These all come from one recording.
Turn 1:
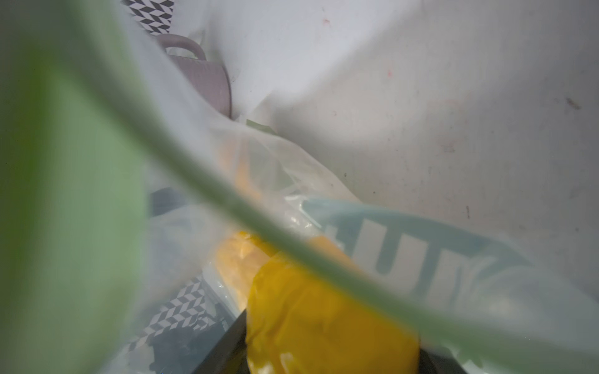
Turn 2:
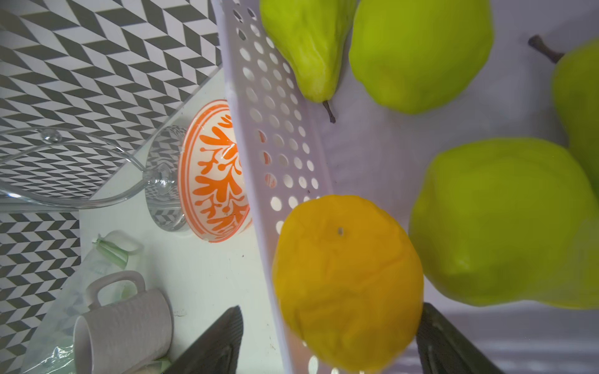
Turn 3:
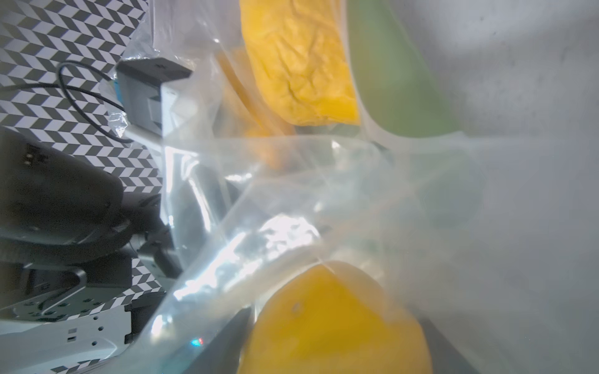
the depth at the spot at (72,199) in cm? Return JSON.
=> {"estimate_cm": 13.2}
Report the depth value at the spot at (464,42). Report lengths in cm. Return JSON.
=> {"estimate_cm": 7.5}
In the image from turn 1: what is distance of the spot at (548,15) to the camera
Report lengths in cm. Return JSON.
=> {"estimate_cm": 7.8}
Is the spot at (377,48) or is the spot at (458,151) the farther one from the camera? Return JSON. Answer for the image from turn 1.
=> {"estimate": "spot at (377,48)"}
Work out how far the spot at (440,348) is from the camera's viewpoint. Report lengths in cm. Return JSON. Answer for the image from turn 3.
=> {"estimate_cm": 6.5}
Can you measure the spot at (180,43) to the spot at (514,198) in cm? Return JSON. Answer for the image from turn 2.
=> {"estimate_cm": 34.1}
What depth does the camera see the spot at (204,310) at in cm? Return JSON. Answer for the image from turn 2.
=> {"estimate_cm": 27.3}
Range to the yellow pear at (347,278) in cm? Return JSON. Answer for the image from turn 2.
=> {"estimate_cm": 7.2}
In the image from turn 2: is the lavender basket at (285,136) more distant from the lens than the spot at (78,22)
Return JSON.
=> {"estimate": false}
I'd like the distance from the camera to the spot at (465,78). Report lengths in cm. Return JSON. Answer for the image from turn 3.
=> {"estimate_cm": 7.7}
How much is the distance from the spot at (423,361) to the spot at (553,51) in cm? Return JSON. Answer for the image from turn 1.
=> {"estimate_cm": 11.5}
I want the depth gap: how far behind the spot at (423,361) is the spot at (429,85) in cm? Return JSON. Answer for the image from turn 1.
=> {"estimate_cm": 4.3}
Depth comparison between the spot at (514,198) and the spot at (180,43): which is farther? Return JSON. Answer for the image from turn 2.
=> {"estimate": "spot at (180,43)"}
